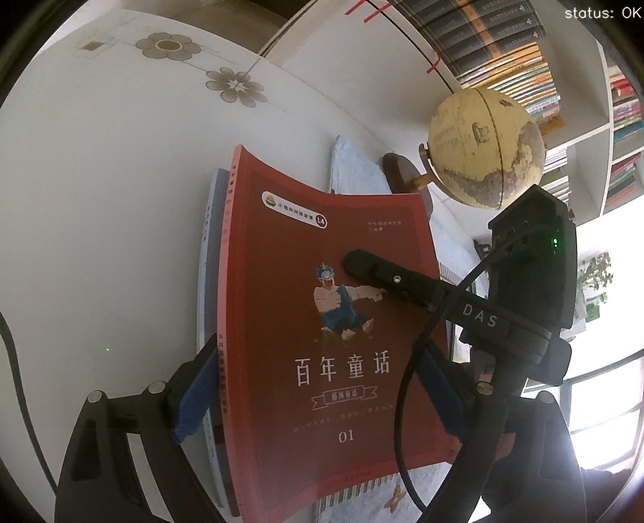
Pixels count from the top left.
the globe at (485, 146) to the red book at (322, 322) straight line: 0.274 m
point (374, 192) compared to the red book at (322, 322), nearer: the red book at (322, 322)
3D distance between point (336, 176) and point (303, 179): 0.051 m
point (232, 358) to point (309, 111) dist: 0.307 m
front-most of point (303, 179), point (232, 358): point (232, 358)
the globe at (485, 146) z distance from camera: 0.219 m
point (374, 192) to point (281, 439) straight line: 0.294 m
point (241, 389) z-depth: 0.103 m
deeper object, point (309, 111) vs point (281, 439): point (309, 111)
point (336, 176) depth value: 0.264 m
